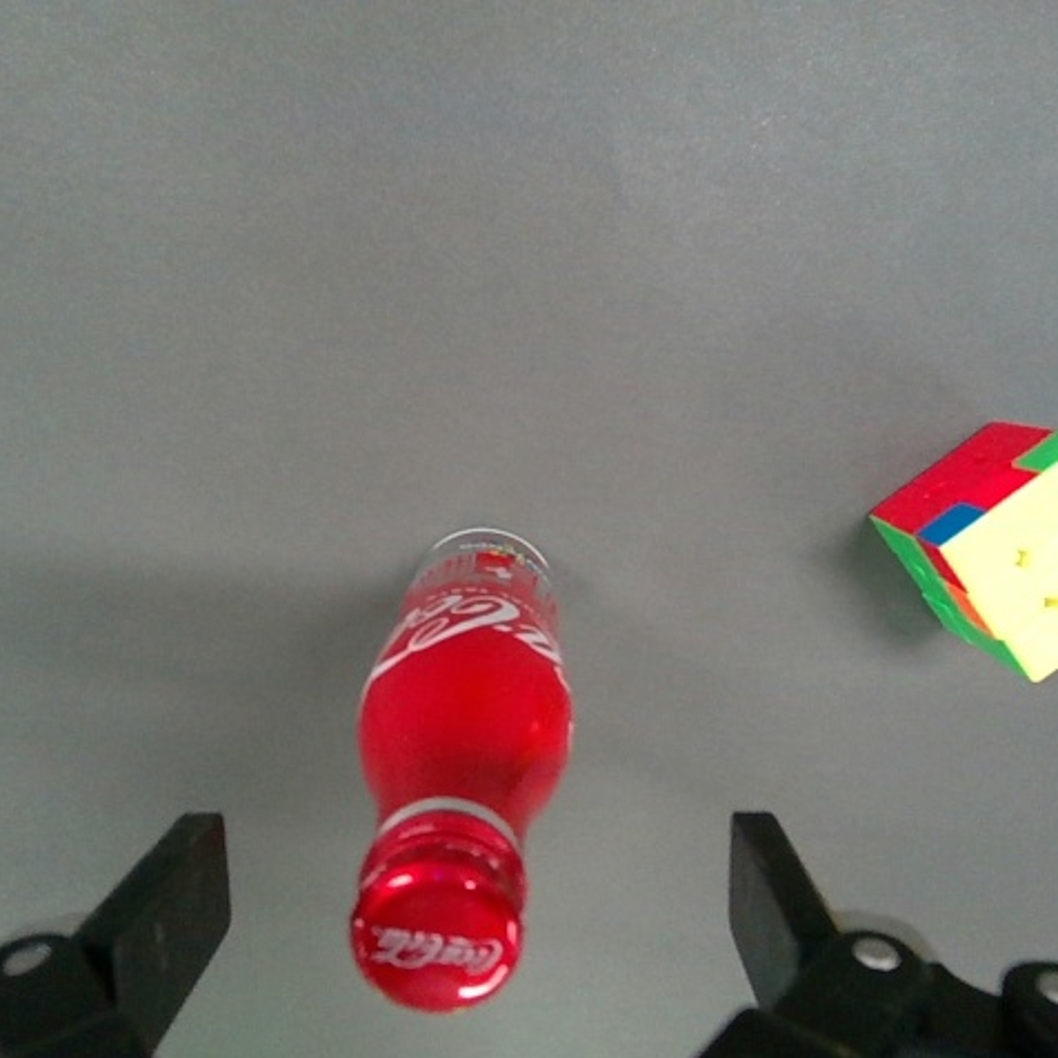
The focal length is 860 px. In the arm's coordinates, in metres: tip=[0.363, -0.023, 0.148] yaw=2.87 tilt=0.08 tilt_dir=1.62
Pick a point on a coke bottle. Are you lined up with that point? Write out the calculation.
Coke bottle: at (465, 716)
Spot straight below the gripper: (470, 828)
Error right in the image ~ -0.002 m
Error up in the image ~ 0.011 m
Image right, in the arm's axes = (cos(yaw), sin(yaw)) = (cos(2.87), sin(2.87)) = (-0.963, 0.268)
Image up, in the arm's axes = (-sin(yaw), cos(yaw)) = (-0.268, -0.963)
Move = error right * image right + error up * image up = -0.002 * (-0.963, 0.268) + 0.011 * (-0.268, -0.963) = (-0.001, -0.011) m
New position = tip + move = (0.363, -0.023) + (-0.001, -0.011) = (0.362, -0.034) m
Length of the move = sqrt((-0.001)**2 + (-0.011)**2) = 0.011 m
Lined up (within 0.02 m)? 0.011 < 0.02, so yes
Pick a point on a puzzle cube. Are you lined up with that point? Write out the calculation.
Puzzle cube: at (1025, 550)
Spot straight below the gripper: (470, 828)
Error right in the image ~ 0.168 m
Error up in the image ~ 0.022 m
Image right, in the arm's axes = (cos(yaw), sin(yaw)) = (cos(2.87), sin(2.87)) = (-0.963, 0.268)
Image up, in the arm's axes = (-sin(yaw), cos(yaw)) = (-0.268, -0.963)
Move = error right * image right + error up * image up = 0.168 * (-0.963, 0.268) + 0.022 * (-0.268, -0.963) = (-0.168, 0.024) m
New position = tip + move = (0.363, -0.023) + (-0.168, 0.024) = (0.195, 0.001) m
Length of the move = sqrt((-0.168)**2 + 0.024**2) = 0.170 m
Lined up (within 0.02 m)? 0.170 >= 0.02, so no
